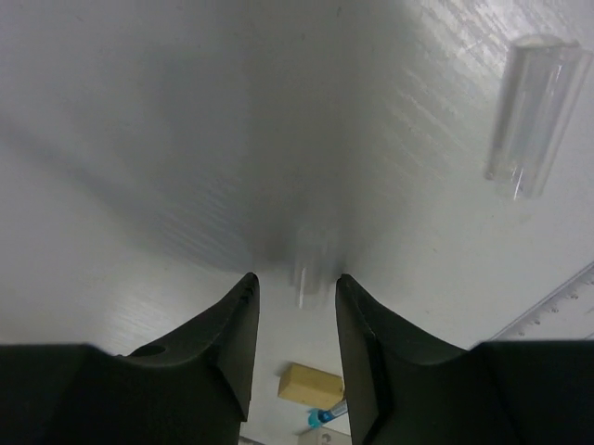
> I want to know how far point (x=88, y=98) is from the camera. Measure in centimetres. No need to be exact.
That's 11 cm.
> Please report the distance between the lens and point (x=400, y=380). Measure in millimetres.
Roughly 56 mm from the viewpoint.
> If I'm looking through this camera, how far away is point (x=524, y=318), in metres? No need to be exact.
0.16 m, roughly.
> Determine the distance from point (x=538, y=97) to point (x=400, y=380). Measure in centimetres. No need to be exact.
Just about 8 cm.
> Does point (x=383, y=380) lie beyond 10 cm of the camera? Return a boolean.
false
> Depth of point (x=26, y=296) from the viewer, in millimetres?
Maybe 183 mm.
